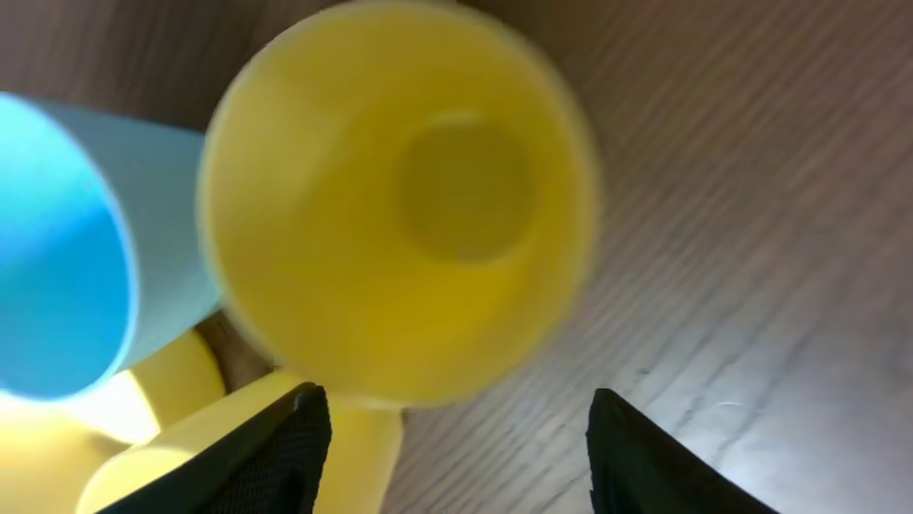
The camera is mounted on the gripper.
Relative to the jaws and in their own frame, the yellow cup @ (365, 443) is three centimetres to the left, five centimetres down and four centimetres forward.
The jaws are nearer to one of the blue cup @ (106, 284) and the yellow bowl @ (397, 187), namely the yellow bowl.
